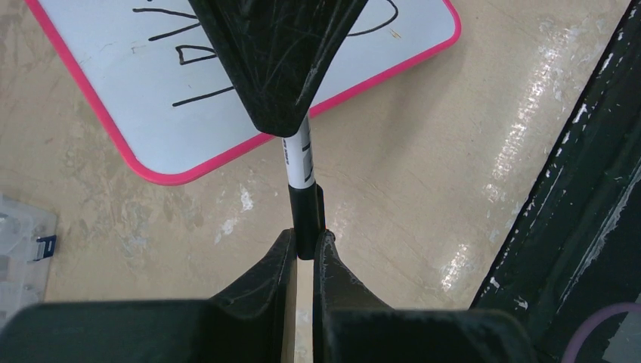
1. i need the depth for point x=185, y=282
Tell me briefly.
The distance between the lens and point x=185, y=282 is 36.8 cm.
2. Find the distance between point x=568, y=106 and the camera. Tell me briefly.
Point x=568, y=106 appears at a camera distance of 28.5 cm.
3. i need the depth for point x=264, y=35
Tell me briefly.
The estimated depth of point x=264, y=35 from the camera is 8.1 cm.
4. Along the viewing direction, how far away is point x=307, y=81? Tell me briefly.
Point x=307, y=81 has a depth from the camera of 8.9 cm.
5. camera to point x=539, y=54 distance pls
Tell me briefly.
Relative to the camera, point x=539, y=54 sits at a depth of 28.6 cm.
